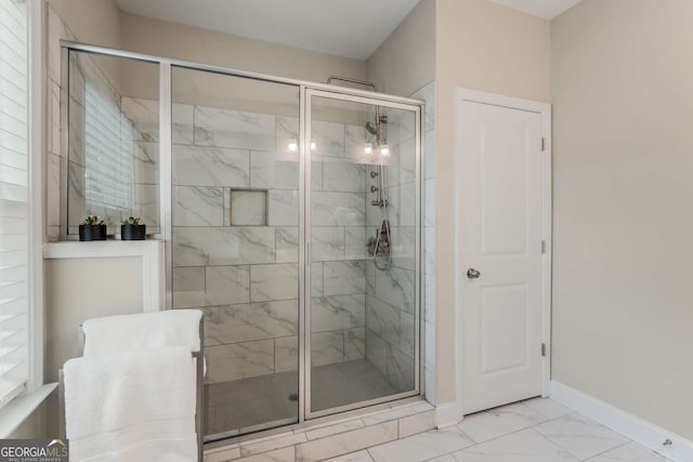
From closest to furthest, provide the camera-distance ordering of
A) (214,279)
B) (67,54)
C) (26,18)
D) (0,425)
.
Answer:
(0,425) < (26,18) < (67,54) < (214,279)

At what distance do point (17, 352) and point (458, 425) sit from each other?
7.49 feet

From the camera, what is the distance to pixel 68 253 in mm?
1382

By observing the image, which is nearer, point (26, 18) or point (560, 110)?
point (26, 18)

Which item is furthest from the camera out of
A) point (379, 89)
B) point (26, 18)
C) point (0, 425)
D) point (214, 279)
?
point (379, 89)

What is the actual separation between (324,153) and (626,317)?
214 cm

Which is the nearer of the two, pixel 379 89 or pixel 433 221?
pixel 433 221

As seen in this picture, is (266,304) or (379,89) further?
(379,89)

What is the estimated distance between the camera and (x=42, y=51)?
52.2 inches

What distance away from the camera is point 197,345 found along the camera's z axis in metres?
1.34

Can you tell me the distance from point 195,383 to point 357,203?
1493mm

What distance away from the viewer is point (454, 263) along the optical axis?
2.09 metres

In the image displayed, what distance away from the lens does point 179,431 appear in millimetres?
1113

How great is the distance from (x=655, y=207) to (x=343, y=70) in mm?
2540

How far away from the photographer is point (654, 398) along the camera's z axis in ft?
5.87

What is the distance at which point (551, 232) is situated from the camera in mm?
2365

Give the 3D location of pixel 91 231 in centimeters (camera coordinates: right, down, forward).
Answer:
(-114, 0, 140)

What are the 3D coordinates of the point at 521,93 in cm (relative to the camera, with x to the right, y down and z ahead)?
(126, -99, 227)

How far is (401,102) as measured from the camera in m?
2.16

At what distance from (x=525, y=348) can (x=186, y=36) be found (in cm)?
352

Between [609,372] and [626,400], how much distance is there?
162mm

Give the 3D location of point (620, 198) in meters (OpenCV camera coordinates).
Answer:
(1.69, -0.20, 1.94)

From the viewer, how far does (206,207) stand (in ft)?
6.30
